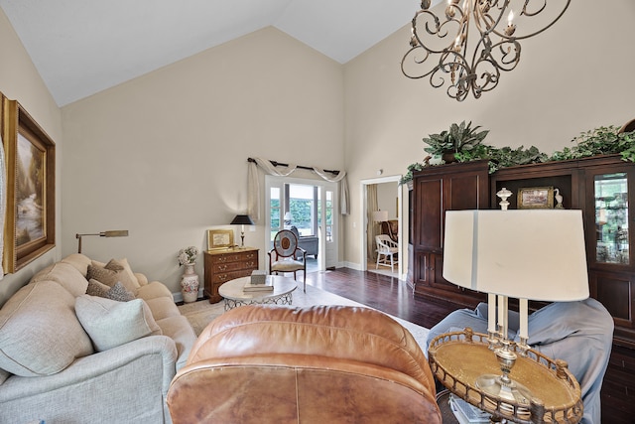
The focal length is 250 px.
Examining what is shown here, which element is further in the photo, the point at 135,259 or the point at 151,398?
the point at 135,259

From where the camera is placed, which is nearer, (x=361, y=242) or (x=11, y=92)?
(x=11, y=92)

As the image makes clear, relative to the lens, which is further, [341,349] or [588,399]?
[588,399]

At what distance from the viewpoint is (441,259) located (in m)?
3.85

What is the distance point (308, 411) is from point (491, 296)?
884mm

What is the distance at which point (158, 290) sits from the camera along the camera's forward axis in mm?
2818

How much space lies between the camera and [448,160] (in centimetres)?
369

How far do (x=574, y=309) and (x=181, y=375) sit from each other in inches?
78.0

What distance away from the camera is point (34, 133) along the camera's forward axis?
1998 millimetres

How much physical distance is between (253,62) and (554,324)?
212 inches

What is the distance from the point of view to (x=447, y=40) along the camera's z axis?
4418 mm

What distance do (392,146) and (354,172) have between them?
3.64 ft

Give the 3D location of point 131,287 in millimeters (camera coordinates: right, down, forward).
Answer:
(-1910, 774, 2580)

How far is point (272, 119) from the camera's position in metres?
4.96

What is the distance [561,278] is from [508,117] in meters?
4.03

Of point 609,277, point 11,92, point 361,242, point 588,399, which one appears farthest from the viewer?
point 361,242

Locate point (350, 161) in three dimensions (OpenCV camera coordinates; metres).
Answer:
(0.81, -1.23, 6.10)

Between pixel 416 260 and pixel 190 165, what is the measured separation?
13.0ft

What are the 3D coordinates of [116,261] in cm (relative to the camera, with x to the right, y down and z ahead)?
(-224, 55, 280)

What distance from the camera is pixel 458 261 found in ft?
3.26

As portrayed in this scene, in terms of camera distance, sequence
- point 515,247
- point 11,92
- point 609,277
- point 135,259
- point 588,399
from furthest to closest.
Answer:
point 135,259
point 609,277
point 11,92
point 588,399
point 515,247

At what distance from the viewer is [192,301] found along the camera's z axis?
3.78m

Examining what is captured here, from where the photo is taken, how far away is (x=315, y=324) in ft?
2.43
